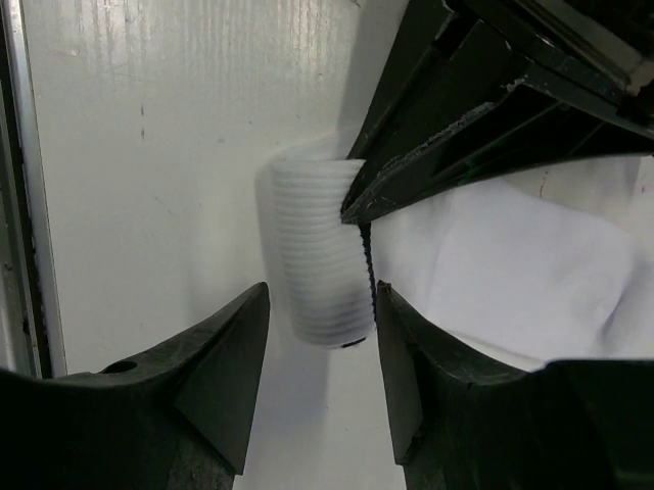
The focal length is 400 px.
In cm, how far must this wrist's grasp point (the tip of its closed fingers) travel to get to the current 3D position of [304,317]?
1.7

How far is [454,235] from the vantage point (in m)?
0.192

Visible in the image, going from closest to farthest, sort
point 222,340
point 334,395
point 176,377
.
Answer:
1. point 176,377
2. point 222,340
3. point 334,395

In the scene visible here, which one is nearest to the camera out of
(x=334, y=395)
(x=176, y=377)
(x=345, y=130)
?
(x=176, y=377)

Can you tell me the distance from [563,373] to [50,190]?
164 mm

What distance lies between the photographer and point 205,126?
0.490 feet

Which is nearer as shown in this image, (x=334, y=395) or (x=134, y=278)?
(x=134, y=278)

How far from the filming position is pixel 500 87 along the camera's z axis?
0.098 metres

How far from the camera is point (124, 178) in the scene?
147 mm

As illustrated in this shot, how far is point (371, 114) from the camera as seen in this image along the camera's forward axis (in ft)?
0.458

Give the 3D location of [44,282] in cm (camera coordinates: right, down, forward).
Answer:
(-10.9, 1.5, 14.9)

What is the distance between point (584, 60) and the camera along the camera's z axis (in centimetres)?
9.2

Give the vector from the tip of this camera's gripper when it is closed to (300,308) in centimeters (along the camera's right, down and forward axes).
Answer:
(-0.8, 0.8, 1.0)

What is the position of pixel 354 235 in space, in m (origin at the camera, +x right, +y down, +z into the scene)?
(0.007, -0.003, 0.153)

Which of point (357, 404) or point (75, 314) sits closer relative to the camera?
point (75, 314)

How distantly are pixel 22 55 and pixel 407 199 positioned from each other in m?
0.138

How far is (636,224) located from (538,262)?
2.57 inches

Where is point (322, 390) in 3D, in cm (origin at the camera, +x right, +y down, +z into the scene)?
(-0.6, 7.2, 19.6)

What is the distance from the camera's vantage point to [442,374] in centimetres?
6.9

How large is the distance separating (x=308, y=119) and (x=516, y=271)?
0.433 feet

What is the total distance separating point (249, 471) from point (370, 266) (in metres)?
0.123

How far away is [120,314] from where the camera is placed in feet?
0.524

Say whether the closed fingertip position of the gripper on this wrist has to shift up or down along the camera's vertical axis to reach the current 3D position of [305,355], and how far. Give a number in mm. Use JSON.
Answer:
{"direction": "down", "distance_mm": 34}

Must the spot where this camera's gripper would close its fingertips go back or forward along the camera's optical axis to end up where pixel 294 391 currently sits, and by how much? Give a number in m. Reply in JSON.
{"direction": "forward", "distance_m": 0.043}

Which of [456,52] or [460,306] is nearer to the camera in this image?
[456,52]

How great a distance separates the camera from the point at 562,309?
22.4 centimetres

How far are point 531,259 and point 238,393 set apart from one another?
168mm
